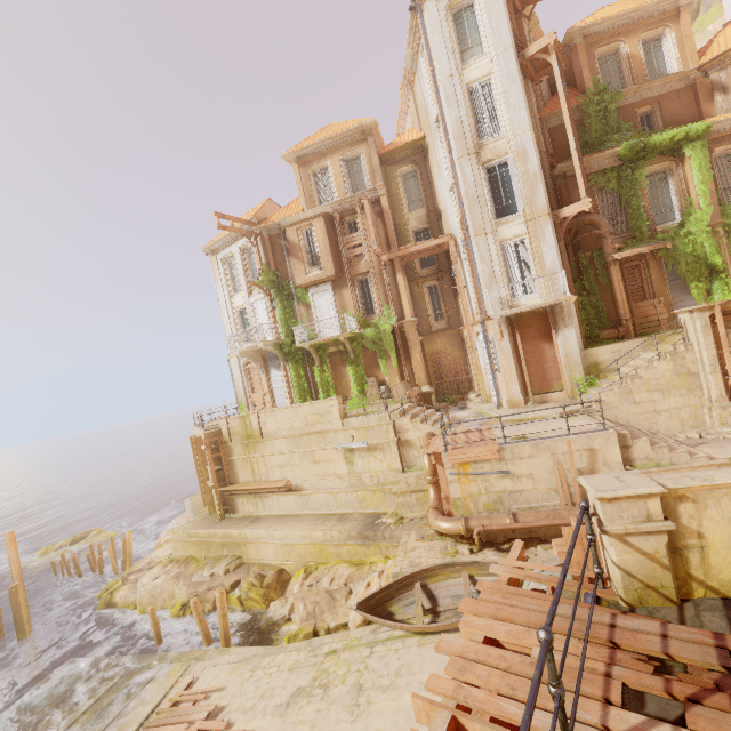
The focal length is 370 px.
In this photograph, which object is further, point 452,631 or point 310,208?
point 310,208

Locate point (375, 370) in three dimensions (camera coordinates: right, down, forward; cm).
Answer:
(62, 33, 2327)

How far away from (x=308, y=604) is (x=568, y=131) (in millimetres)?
23067

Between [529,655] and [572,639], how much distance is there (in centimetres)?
44

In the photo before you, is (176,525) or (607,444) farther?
(176,525)

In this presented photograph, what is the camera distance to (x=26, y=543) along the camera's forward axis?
126 feet

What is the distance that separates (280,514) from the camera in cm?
1955

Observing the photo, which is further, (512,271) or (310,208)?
(310,208)

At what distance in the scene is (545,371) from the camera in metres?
17.1

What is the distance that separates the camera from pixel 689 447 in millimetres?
11820

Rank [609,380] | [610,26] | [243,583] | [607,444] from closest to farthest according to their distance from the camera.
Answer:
[607,444] < [609,380] < [243,583] < [610,26]

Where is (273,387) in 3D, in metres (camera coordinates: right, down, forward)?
(-6.53, 1.58, 25.95)

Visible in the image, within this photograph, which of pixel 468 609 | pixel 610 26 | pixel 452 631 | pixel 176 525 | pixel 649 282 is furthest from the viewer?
pixel 176 525

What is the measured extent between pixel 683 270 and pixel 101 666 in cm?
3116

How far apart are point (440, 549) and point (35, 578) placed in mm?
32218

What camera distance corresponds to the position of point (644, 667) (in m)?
2.95

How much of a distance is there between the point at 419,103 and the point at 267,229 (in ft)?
40.2

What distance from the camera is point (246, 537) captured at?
1858 centimetres

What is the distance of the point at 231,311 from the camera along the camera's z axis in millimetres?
27312

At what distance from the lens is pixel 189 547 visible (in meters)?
20.3

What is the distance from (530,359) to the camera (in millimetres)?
17281

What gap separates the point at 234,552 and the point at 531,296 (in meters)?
19.0

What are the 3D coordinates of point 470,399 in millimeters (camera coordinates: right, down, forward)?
(6460, 2083, 22594)
